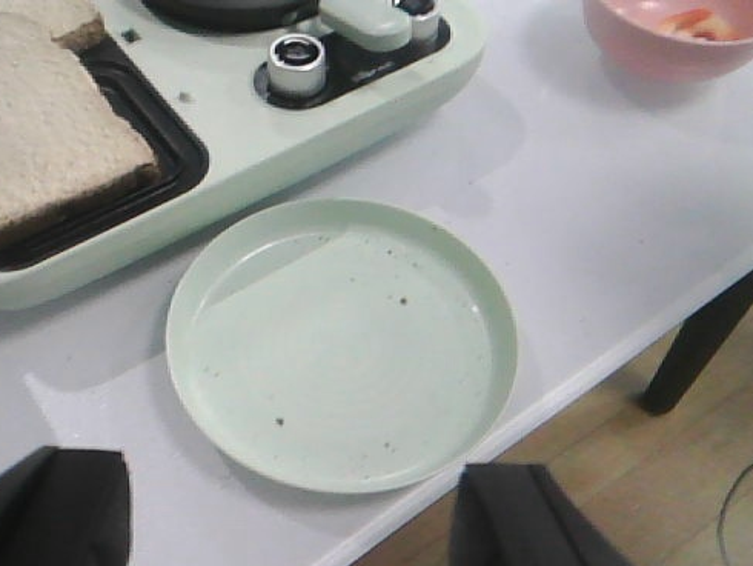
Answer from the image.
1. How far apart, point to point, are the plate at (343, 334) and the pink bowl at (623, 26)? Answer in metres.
~0.272 m
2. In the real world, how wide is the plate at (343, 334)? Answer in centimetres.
~18.1 cm
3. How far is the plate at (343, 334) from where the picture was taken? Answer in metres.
~0.410 m
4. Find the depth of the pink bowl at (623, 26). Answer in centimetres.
~47.7 cm
